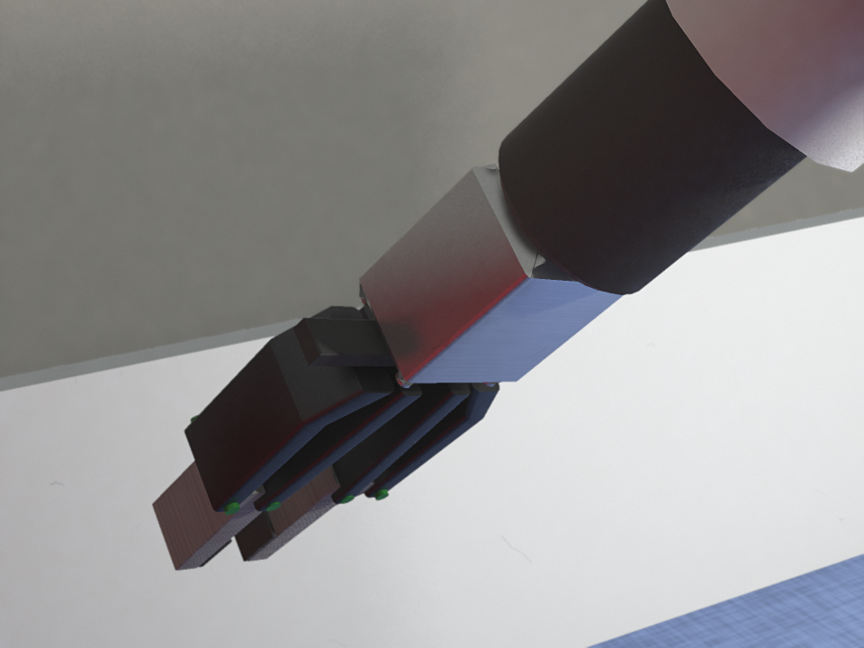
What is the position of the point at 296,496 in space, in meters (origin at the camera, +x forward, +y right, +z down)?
(0.437, -0.042, 0.054)

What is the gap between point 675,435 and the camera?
2.986ft

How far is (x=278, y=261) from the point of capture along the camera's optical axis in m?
2.576

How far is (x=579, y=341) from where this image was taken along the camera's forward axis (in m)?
0.853

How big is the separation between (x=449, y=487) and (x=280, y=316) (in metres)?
1.798

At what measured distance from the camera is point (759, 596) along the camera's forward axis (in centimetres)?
97.6

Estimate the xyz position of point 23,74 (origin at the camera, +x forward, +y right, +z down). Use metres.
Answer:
(2.335, -0.677, -0.414)

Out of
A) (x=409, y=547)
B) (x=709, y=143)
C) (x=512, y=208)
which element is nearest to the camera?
(x=709, y=143)

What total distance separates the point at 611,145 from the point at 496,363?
80 millimetres

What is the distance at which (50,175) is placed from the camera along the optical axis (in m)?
2.398

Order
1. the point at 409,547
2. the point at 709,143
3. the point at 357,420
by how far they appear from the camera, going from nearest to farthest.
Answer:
the point at 709,143 < the point at 357,420 < the point at 409,547

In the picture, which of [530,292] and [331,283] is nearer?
[530,292]

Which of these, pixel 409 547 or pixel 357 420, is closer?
pixel 357 420

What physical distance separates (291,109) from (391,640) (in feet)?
5.786

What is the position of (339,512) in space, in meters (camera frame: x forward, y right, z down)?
(0.806, -0.053, 0.108)

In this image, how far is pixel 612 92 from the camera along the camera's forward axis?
316 millimetres

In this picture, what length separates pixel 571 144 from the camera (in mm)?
323

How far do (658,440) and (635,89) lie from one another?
615 mm

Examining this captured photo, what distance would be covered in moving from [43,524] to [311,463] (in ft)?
1.230

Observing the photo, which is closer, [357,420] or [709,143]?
[709,143]

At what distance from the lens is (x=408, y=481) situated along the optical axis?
2.698 feet

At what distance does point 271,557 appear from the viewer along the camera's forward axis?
0.792 m
